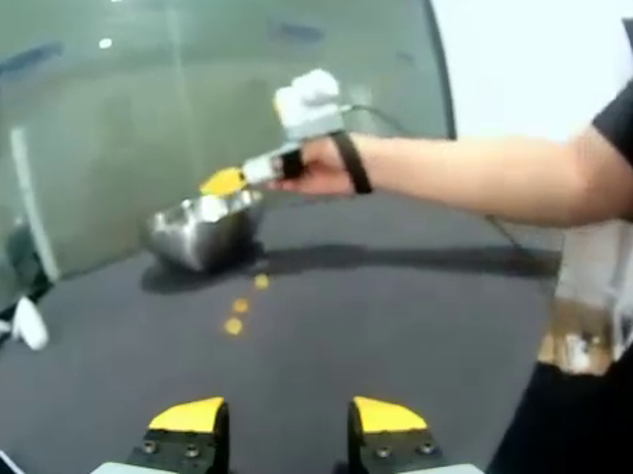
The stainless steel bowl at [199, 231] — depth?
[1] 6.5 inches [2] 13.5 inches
2
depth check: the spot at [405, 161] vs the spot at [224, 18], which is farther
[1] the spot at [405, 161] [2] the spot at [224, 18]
2
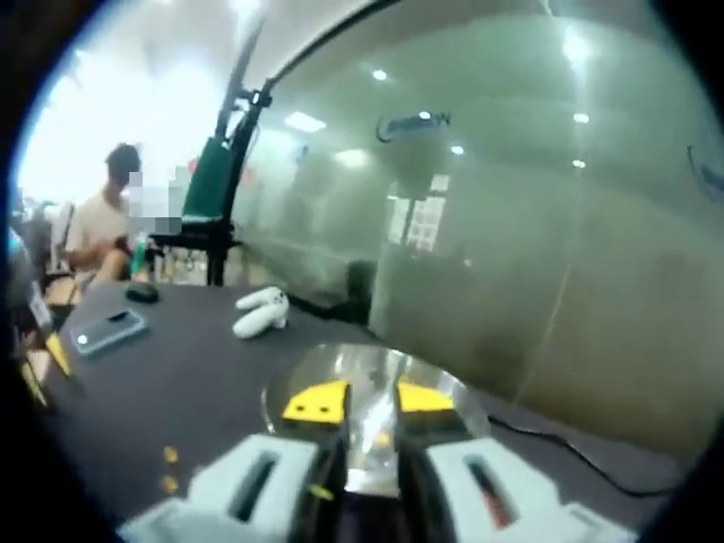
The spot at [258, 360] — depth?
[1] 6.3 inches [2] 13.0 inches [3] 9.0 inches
2
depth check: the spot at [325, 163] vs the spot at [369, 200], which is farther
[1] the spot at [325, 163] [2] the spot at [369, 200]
1
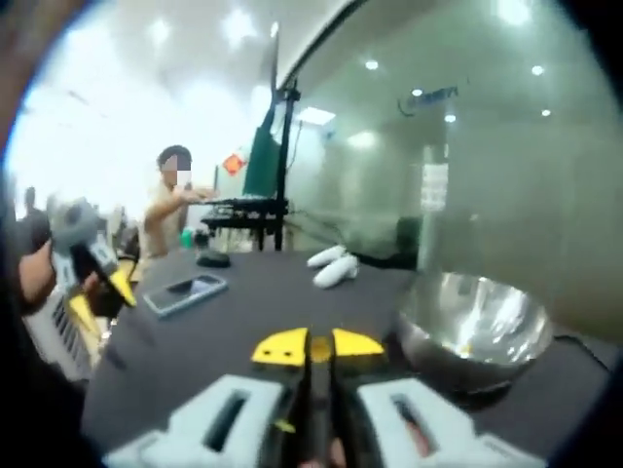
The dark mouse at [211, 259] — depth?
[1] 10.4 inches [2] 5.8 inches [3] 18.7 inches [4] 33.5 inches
3
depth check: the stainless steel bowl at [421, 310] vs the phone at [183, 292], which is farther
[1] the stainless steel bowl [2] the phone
2
